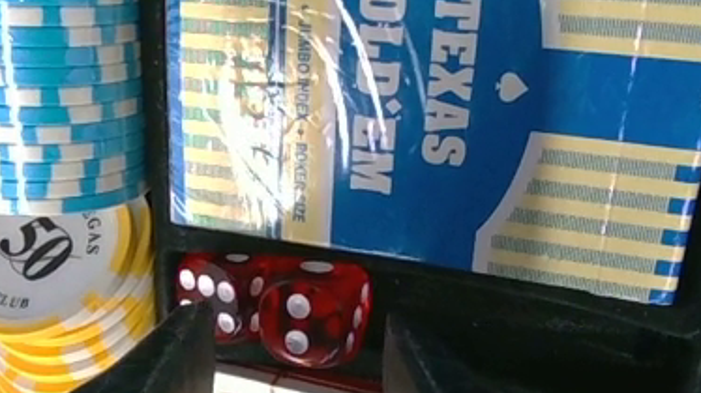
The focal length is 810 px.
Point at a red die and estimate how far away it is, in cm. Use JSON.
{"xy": [313, 311], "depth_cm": 15.7}
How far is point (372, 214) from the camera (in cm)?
14.1
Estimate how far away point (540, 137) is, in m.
0.127
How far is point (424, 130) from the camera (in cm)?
13.3
